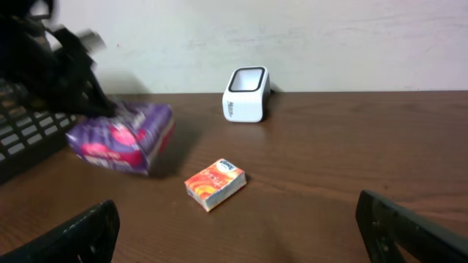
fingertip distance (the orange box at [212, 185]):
233 mm
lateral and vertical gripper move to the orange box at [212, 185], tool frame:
28 mm left; 131 mm down
